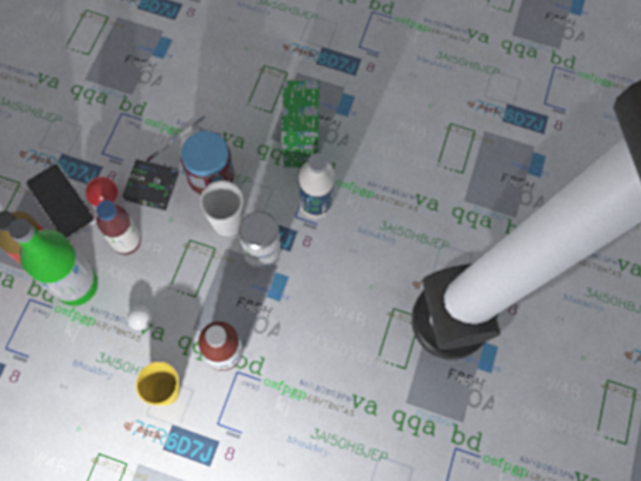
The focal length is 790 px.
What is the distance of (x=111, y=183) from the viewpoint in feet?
4.609

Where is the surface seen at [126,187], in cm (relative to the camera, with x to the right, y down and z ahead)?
(-34.7, -9.6, 142.1)

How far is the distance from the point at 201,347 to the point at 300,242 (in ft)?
0.905

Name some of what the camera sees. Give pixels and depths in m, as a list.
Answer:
- jar (207, 160): 1.355 m
- bottle (316, 187): 1.309 m
- ball (101, 190): 1.391 m
- box (150, 184): 1.424 m

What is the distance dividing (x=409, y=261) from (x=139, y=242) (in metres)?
0.480

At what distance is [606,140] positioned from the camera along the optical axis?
4.932 ft

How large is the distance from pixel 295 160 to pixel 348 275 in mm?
230

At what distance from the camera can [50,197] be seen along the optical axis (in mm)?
1434

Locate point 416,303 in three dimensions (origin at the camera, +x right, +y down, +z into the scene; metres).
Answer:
(0.164, 0.106, 1.362)

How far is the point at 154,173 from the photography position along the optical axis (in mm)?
1431

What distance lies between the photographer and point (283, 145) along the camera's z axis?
1.375 metres

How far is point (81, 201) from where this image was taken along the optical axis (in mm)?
1433

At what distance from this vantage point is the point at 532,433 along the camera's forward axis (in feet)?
4.376

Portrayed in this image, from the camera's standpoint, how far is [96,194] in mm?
1391
